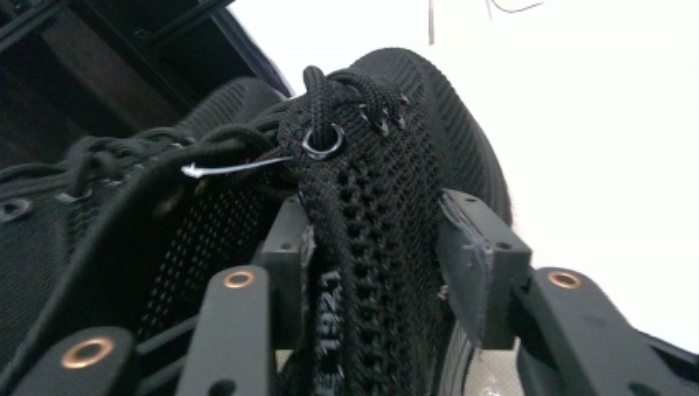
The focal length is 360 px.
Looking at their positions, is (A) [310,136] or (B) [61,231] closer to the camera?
(A) [310,136]

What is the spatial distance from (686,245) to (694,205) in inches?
1.45

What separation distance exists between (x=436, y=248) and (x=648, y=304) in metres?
0.260

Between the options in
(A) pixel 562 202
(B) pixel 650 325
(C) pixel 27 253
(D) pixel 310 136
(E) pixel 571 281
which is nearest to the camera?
(E) pixel 571 281

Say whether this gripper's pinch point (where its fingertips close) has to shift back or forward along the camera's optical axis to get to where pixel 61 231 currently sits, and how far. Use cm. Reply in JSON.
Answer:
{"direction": "forward", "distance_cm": 3.0}

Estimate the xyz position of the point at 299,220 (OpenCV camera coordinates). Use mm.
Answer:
(-13, 6, 93)

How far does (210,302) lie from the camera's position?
6.5cm

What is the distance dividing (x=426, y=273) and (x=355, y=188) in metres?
0.031

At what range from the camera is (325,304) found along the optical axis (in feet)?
0.290

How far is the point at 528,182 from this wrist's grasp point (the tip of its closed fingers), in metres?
0.315

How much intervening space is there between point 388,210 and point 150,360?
6.0 cm

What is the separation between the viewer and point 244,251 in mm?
133

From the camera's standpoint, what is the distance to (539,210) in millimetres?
348

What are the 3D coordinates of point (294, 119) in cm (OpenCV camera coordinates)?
(-1.5, -2.2, 9.9)

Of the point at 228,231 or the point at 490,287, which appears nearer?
the point at 490,287

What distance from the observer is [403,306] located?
3.87 inches

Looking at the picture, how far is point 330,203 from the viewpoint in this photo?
0.090 m

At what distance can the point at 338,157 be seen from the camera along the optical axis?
94 mm

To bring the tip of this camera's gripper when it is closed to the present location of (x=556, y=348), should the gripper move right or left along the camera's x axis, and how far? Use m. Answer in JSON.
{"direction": "right", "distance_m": 0.025}

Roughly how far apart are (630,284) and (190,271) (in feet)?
1.042

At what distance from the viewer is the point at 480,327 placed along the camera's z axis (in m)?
0.078

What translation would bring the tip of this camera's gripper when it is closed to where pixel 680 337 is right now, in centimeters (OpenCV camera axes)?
(21.8, 8.9, 13.2)

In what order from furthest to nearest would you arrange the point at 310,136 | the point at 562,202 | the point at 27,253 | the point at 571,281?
the point at 562,202, the point at 27,253, the point at 310,136, the point at 571,281

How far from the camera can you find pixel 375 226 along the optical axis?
9.0 centimetres

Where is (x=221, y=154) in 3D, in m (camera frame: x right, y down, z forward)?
(-0.040, -0.014, 0.112)

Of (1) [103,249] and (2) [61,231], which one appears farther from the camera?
(2) [61,231]
